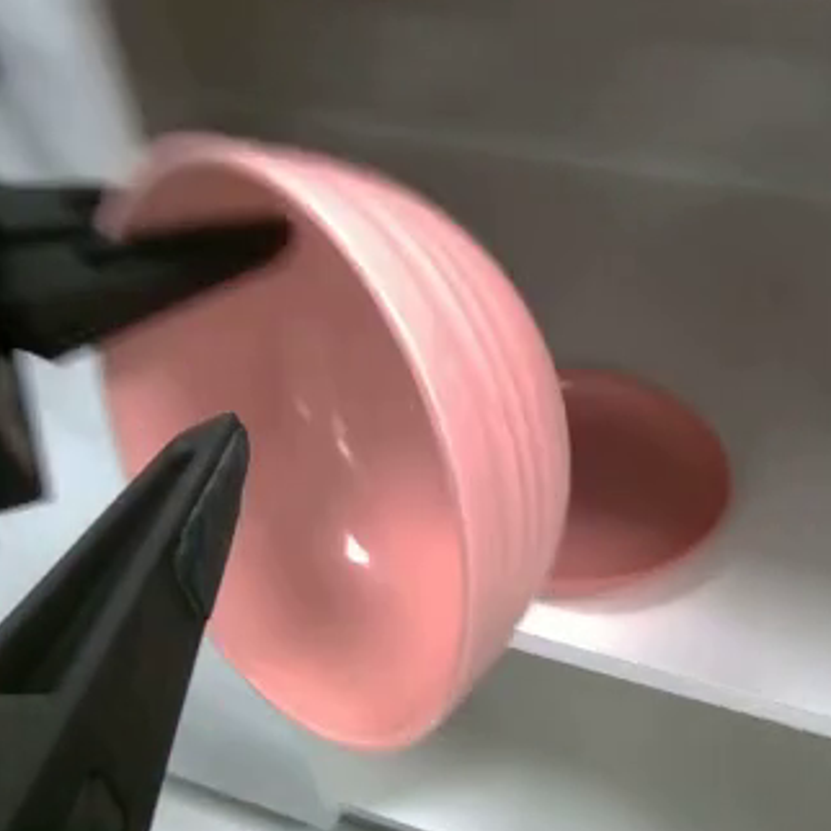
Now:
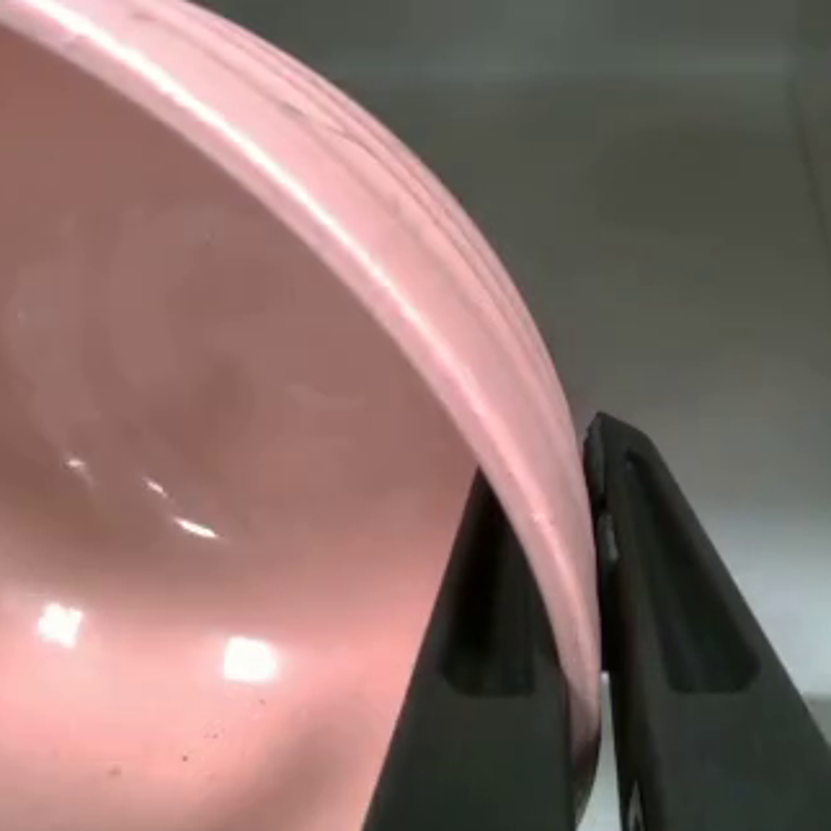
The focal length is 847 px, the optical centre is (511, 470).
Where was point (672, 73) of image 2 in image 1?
out of view
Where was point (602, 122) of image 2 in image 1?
[798, 233]
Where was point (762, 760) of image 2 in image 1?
on the gripper
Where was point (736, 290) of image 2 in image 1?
out of view
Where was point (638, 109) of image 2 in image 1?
out of view
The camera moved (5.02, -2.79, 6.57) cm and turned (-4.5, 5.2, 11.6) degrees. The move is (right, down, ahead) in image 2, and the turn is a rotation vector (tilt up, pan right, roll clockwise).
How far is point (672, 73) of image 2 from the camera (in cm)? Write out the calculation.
Match in image 1: out of view, so can't triangulate
Depth by eye: about 56.7 cm
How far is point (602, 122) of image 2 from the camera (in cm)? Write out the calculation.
Match in image 1: (798, 233)
Lens distortion: small
Without the rotation = (798, 233) rotated by (4.5, -5.2, -11.6) degrees = (662, 121)
Disparity in x = 662 - 602 = 60 px
Pixels from centre = 662 - 511 = 151 px
Depth = (focal length * move right - pixels from centre * move ahead) / disparity = (847 * 5.02 - 151 * 6.57) / 60 = (4251.94 - 992.07) / 60 = 3259.87 / 60 = 54.3 cm
